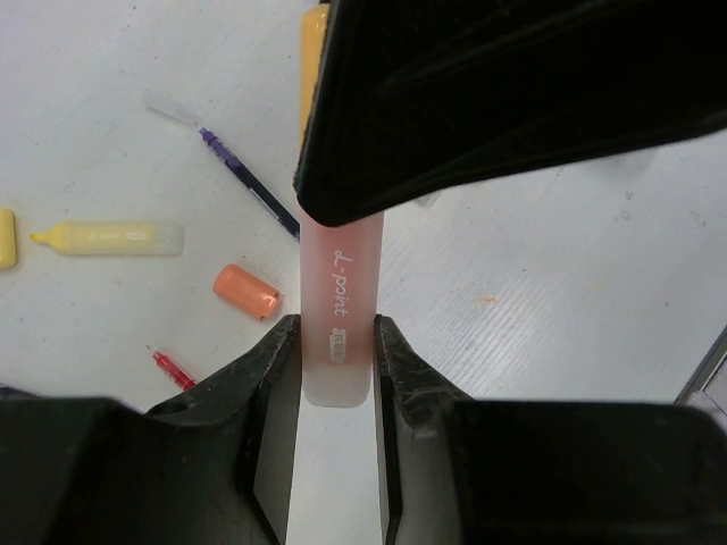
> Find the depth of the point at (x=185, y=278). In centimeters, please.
Estimated at 30.8 cm.
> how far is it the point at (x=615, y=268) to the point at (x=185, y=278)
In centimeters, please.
roughly 30.1 cm
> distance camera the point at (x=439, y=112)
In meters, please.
Around 0.077 m.
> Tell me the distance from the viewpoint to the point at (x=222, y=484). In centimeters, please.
Roughly 6.4 cm.
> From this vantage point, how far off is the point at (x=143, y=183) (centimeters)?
31.6 cm from the camera.
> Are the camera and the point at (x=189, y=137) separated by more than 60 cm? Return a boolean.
false
